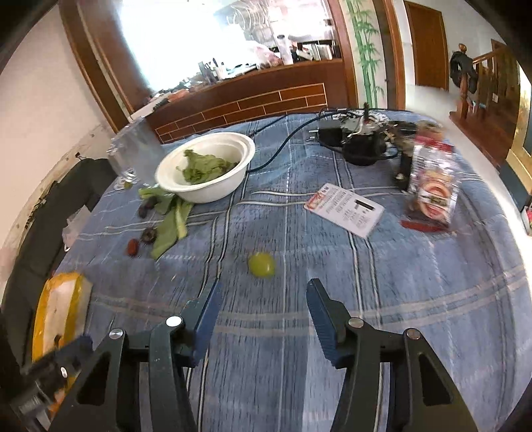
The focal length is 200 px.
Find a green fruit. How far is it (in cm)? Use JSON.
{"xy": [262, 265], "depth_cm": 18.2}
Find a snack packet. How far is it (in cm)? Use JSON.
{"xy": [432, 185], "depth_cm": 15.1}
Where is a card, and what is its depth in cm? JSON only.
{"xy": [344, 209], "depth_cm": 21.5}
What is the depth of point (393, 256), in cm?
16.3
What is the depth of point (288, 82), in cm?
69.5
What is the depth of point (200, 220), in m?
0.27
